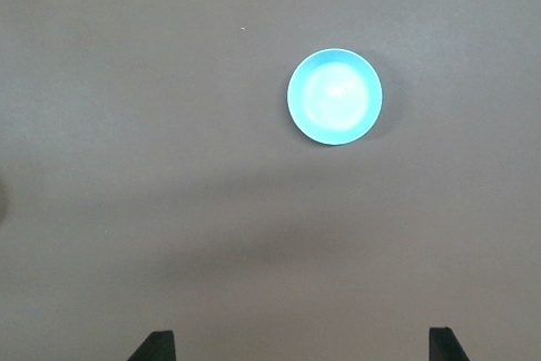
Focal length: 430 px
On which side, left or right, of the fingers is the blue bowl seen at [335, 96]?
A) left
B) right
B)

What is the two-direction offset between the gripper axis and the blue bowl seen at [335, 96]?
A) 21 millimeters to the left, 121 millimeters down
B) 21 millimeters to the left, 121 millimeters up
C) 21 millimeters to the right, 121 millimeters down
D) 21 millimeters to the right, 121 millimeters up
D)

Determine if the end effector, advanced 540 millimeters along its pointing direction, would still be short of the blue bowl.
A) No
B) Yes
A)

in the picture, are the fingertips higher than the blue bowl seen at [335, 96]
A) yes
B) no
B)

